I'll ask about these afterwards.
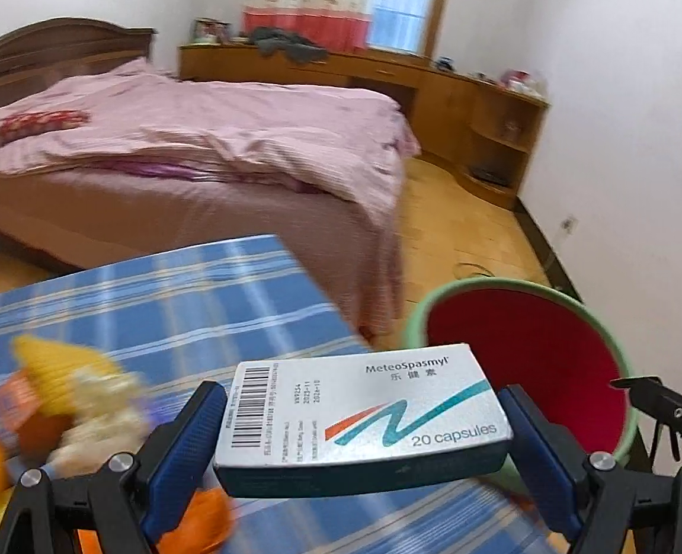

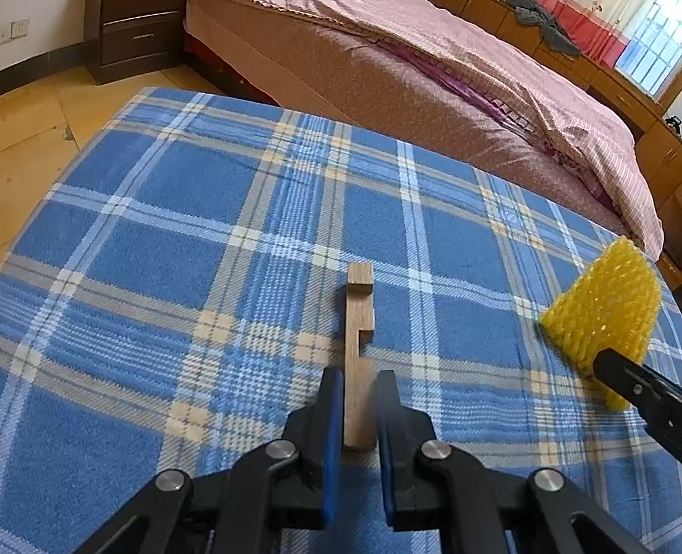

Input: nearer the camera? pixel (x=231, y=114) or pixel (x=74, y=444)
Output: Pixel (x=74, y=444).
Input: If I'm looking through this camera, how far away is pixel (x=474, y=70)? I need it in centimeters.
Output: 72.8cm.
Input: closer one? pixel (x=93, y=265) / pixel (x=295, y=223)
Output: Pixel (x=93, y=265).
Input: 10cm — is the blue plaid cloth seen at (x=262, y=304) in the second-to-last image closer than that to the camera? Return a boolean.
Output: False
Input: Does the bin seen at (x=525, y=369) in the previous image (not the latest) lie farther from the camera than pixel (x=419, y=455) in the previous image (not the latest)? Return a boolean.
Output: True
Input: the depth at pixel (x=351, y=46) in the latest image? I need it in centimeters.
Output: 83.0cm.
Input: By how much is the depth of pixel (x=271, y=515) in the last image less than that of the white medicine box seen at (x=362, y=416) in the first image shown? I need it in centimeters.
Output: 3.4cm.
